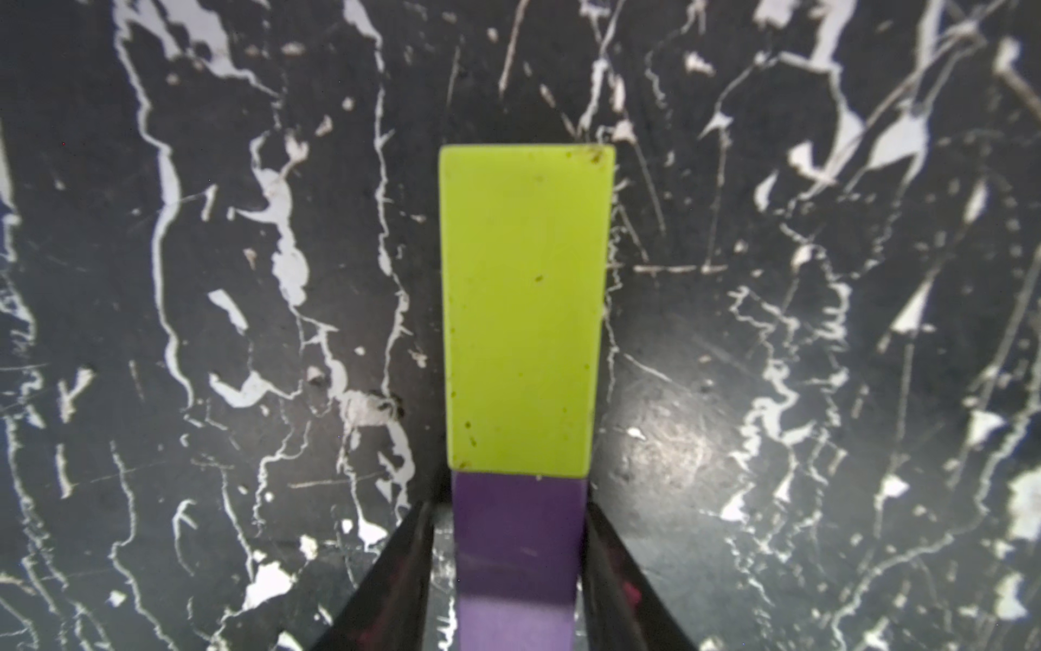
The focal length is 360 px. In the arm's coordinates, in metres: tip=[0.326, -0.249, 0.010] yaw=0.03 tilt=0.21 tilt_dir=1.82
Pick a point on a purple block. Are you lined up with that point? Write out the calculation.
Purple block: at (518, 514)
Going straight down, the gripper lands at: (510, 524)
Offset right in the image ~ 0.002 m
Offset up in the image ~ 0.014 m
Image right, in the arm's axes = (cos(yaw), sin(yaw)) = (cos(0.03), sin(0.03)) = (1.000, 0.030)
Image up, in the arm's axes = (-sin(yaw), cos(yaw)) = (-0.030, 1.000)
Move = offset right * image right + offset up * image up = 0.002 * (1.000, 0.030) + 0.014 * (-0.030, 1.000) = (0.002, 0.014) m
Target = tip + move = (0.326, -0.249) + (0.002, 0.014) = (0.328, -0.235) m
Length of the move = sqrt(0.002**2 + 0.014**2) = 0.014 m
Lined up (within 0.02 m)? 0.014 < 0.02, so yes
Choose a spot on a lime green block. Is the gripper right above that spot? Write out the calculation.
Lime green block: at (526, 197)
Going straight down, the gripper lands at: (510, 524)
Offset right in the image ~ 0.003 m
Offset up in the image ~ 0.076 m
Image right, in the arm's axes = (cos(yaw), sin(yaw)) = (cos(0.03), sin(0.03)) = (1.000, 0.030)
Image up, in the arm's axes = (-sin(yaw), cos(yaw)) = (-0.030, 1.000)
Move = offset right * image right + offset up * image up = 0.003 * (1.000, 0.030) + 0.076 * (-0.030, 1.000) = (0.001, 0.076) m
Target = tip + move = (0.326, -0.249) + (0.001, 0.076) = (0.327, -0.173) m
Length of the move = sqrt(0.001**2 + 0.076**2) = 0.076 m
Lined up (within 0.02 m)? 0.076 >= 0.02, so no
